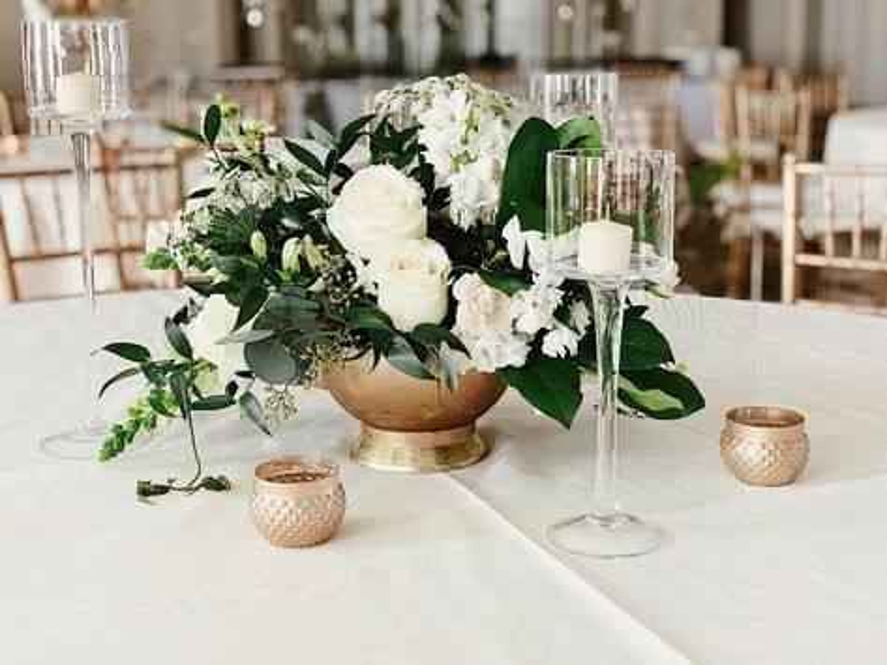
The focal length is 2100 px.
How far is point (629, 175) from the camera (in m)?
1.650
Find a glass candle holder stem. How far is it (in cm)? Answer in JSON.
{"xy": [89, 270], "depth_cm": 204.8}
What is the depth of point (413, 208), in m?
1.806
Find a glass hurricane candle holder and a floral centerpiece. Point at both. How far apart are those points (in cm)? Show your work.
Glass hurricane candle holder: at (77, 109), depth ≈ 200.2 cm
Floral centerpiece: at (377, 266), depth ≈ 180.3 cm
Offset in the image plane ≈ 33.1 cm
Depth offset = 200.2 − 180.3 = 19.9 cm
Total distance = √(offset in the image plane² + depth offset²) = √(33.1² + 19.9²) = 38.6 cm
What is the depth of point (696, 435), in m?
2.015
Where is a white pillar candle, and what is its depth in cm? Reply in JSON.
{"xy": [604, 248], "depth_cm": 164.5}
